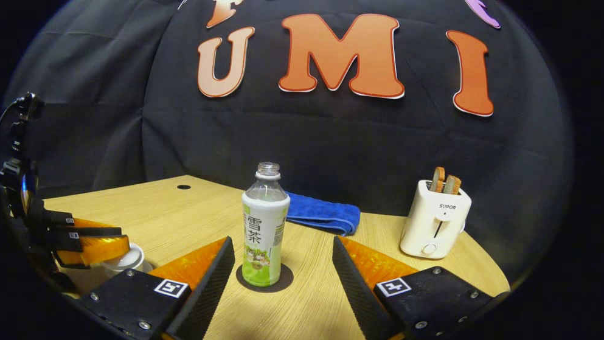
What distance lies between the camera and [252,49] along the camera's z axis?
0.533 m

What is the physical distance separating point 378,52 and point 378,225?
21.63 inches

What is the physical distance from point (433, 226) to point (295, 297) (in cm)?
28.4

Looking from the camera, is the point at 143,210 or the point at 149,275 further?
the point at 143,210

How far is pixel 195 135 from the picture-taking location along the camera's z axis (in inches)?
27.15

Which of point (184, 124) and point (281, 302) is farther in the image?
point (184, 124)

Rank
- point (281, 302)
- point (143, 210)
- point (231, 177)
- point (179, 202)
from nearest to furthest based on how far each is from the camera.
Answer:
point (281, 302) < point (143, 210) < point (179, 202) < point (231, 177)

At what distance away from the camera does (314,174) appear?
0.590 metres

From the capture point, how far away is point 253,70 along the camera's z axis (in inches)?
21.71

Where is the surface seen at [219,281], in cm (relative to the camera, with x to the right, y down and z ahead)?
(-4.9, 8.2, 9.7)

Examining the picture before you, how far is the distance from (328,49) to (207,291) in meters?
0.623

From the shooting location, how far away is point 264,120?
0.583 metres

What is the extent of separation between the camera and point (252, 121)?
595 millimetres

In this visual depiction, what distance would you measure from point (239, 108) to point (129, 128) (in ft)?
2.156

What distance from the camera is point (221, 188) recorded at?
65.4 cm

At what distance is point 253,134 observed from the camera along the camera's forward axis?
604 mm

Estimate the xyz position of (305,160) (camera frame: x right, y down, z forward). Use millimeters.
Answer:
(9, -33, 587)

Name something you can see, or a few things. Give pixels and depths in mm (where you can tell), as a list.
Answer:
- uncapped water bottle (262,234)
- dark coaster (284,281): 265 mm
